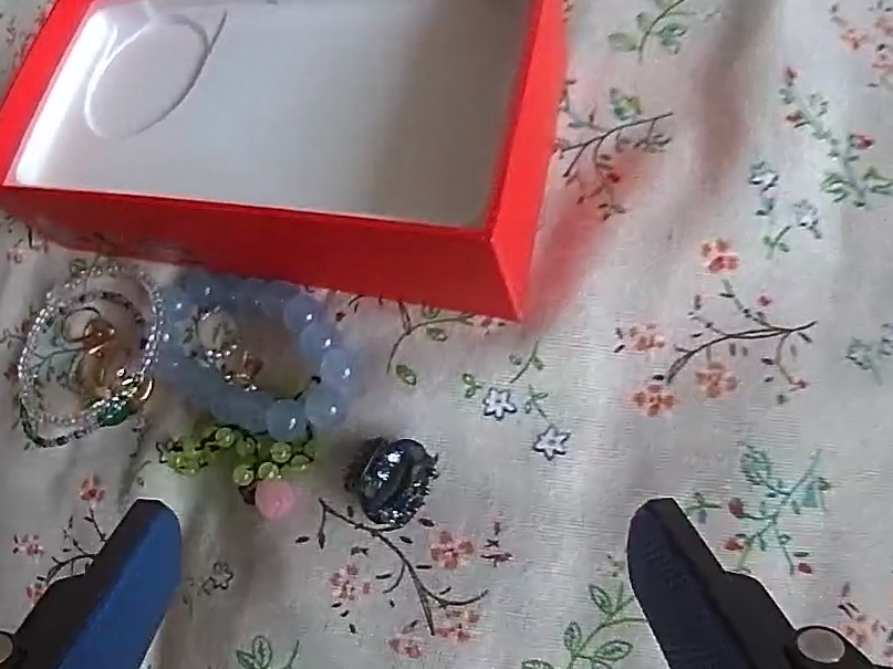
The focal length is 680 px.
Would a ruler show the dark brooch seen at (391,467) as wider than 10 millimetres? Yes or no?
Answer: Yes
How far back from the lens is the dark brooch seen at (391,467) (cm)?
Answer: I'd estimate 17.6 centimetres.
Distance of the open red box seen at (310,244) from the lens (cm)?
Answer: The depth is 16.9 centimetres.
